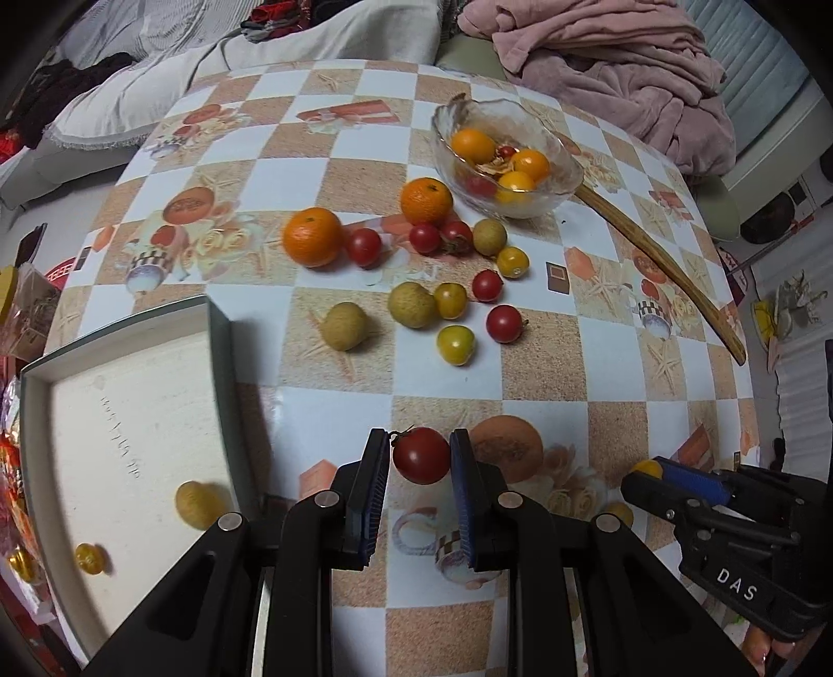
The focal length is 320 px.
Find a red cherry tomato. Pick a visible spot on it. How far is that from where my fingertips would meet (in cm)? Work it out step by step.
Where the fingertips would meet: at (418, 439), depth ~ 13.1 cm
Red cherry tomato: at (422, 456), depth ~ 11.0 cm
Forward = object depth - fingertip depth = 11.0 - 13.1 = -2.1 cm
Right of the fingertips ~ 0.1 cm
Down from the fingertips ~ 0.1 cm
Total distance = sqrt(forward**2 + right**2 + down**2) = sqrt((-2.1)**2 + 0.1**2 + 0.1**2) = 2.1 cm
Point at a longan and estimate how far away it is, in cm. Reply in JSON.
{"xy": [196, 503], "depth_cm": 11.8}
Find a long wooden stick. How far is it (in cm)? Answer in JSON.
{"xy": [661, 266], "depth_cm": 25.3}
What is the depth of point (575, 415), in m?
0.194
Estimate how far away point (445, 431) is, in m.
0.178
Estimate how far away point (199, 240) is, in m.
0.187
